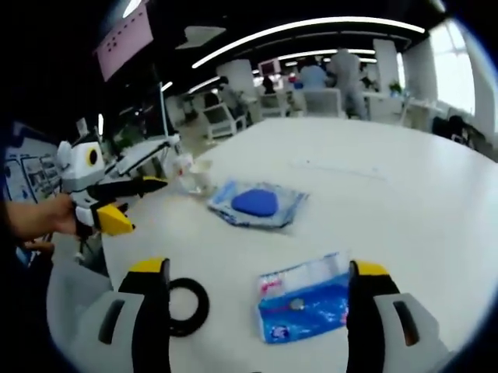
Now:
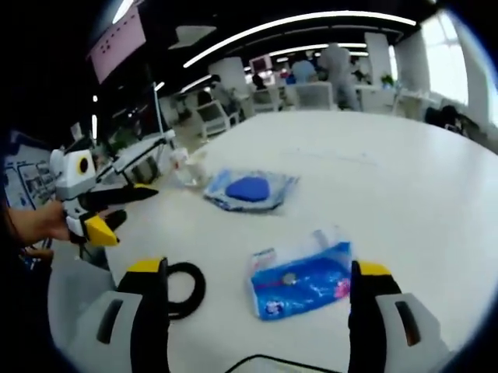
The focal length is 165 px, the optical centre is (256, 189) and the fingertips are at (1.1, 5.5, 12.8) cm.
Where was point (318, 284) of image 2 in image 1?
[326, 309]
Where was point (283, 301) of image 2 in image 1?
[290, 325]
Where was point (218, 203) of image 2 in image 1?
[223, 216]
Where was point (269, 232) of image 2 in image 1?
[277, 252]
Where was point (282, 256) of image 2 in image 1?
[291, 282]
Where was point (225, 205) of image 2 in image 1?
[231, 219]
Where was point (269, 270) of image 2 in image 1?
[277, 298]
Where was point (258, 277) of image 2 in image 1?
[266, 304]
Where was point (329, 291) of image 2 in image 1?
[336, 316]
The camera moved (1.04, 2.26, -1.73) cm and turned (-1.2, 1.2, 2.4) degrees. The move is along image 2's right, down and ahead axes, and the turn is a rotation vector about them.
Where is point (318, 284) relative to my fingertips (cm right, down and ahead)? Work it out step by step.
Same point in image 1: (326, 309)
Lens distortion: too large to triangulate
Depth ≈ 17.0 cm
Right of the camera ≈ 7.7 cm
Down from the camera ≈ 11.7 cm
From the fingertips = (right, down, depth) - fingertips = (7.7, 11.7, 17.0) - (1.1, 5.5, 12.8) = (6.6, 6.2, 4.2) cm
Between the fingers? no
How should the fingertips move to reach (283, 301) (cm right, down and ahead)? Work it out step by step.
Same point in image 1: (290, 325)
Lens distortion: too large to triangulate
Depth ≈ 16.6 cm
Right of the camera ≈ 3.3 cm
Down from the camera ≈ 13.6 cm
From the fingertips = (right, down, depth) - fingertips = (3.3, 13.6, 16.6) - (1.1, 5.5, 12.8) = (2.2, 8.1, 3.8) cm
Between the fingers? no
